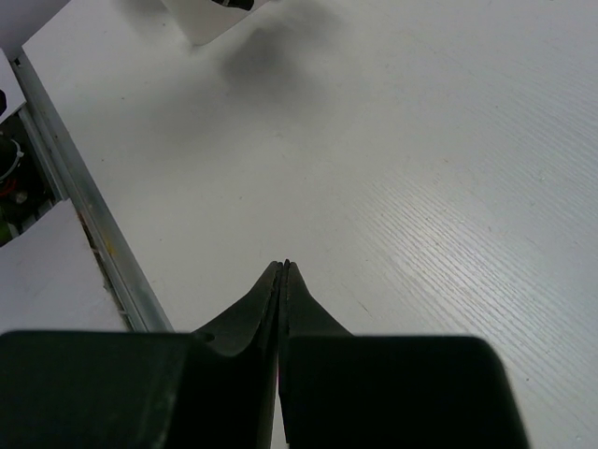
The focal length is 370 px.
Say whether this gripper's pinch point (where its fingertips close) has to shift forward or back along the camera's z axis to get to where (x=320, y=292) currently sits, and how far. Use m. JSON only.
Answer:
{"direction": "forward", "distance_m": 0.172}

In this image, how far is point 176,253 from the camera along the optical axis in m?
0.387

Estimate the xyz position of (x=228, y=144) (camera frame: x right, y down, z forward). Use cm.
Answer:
(-8.0, -9.7, 41.5)

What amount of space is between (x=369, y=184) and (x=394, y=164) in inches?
1.19

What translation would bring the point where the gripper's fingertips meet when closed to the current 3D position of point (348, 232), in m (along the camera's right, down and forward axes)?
(0.051, -0.014, 0.183)

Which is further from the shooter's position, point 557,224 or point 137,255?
point 137,255

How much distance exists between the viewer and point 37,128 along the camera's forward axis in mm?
557

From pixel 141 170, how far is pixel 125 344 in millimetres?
459

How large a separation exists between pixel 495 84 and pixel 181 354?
38.6 centimetres

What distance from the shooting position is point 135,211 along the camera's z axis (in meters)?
0.426

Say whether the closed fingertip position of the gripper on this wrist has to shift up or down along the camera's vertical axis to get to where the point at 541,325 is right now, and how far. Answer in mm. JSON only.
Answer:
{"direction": "down", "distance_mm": 52}

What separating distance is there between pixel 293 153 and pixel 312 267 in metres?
0.125

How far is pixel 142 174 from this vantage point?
444mm

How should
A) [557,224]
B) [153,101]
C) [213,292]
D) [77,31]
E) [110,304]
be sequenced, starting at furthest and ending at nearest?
[77,31] → [153,101] → [110,304] → [213,292] → [557,224]

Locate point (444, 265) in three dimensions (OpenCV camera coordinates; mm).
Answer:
(118, 28, 296)

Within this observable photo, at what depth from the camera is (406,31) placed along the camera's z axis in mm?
388

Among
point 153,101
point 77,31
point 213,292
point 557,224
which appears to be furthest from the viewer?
point 77,31

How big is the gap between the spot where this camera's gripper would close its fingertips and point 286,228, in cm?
20.6

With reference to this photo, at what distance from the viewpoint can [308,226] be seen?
13.67 inches

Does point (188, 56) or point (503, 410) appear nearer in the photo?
point (503, 410)

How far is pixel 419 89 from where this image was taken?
35.9cm

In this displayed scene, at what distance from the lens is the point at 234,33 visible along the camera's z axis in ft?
1.567

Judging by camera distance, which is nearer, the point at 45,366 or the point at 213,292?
the point at 45,366

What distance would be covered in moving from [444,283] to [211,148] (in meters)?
0.288

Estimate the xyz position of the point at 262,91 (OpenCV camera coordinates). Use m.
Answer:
(-0.043, -0.162, 0.426)

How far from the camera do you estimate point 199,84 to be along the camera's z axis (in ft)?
1.528

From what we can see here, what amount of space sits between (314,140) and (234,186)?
98 millimetres
